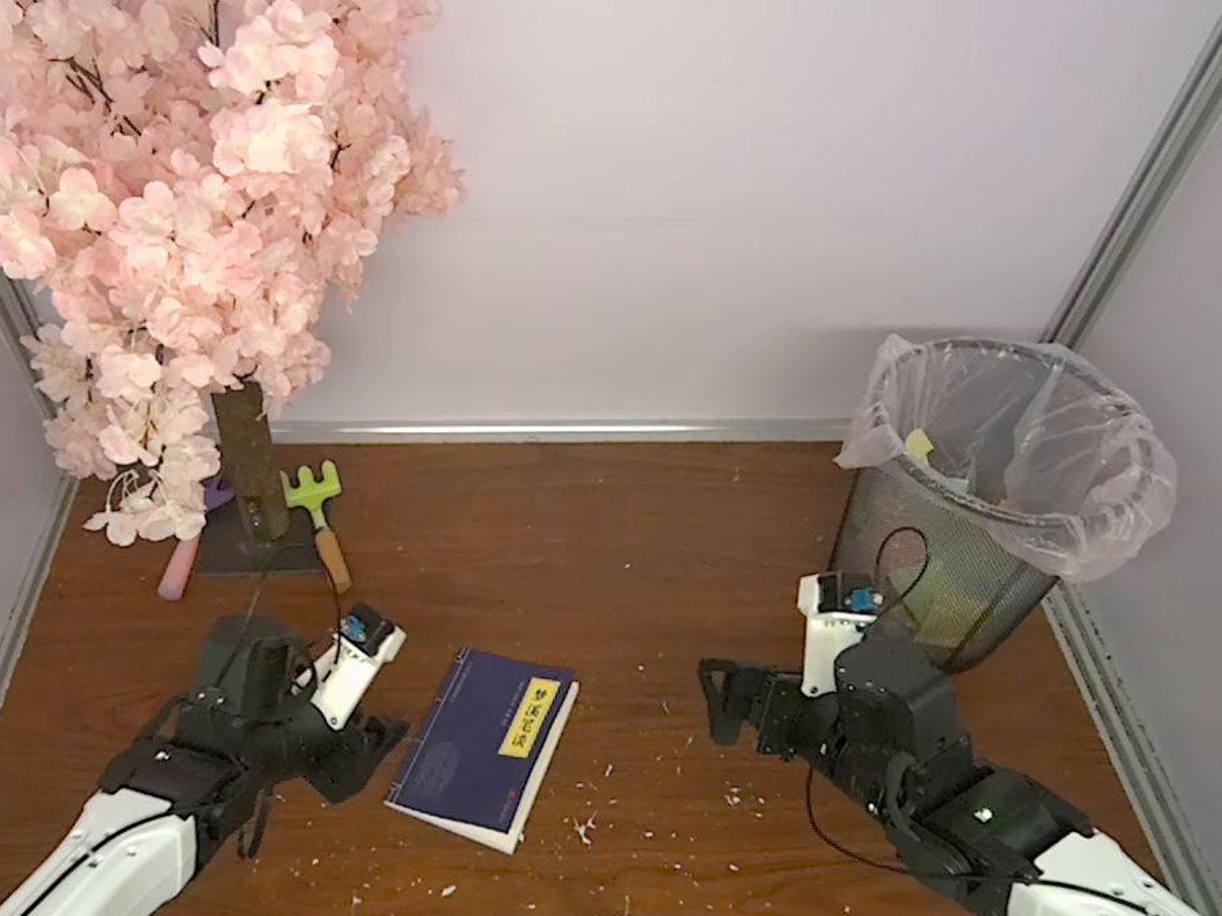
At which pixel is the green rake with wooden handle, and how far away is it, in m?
(309, 491), 1.160 m
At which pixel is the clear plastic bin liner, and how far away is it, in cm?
(1050, 457), 93.6 cm
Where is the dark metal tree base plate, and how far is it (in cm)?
(237, 538), 113.1 cm
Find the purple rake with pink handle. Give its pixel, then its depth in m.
(175, 579), 1.075 m
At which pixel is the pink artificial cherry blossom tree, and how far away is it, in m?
(209, 141), 0.631 m
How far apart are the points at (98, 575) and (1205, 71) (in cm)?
120.8
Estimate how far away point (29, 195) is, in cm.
64.8
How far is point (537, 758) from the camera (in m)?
0.918
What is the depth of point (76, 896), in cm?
51.0
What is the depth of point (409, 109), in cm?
93.3
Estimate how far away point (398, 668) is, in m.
0.773
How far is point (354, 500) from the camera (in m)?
1.175
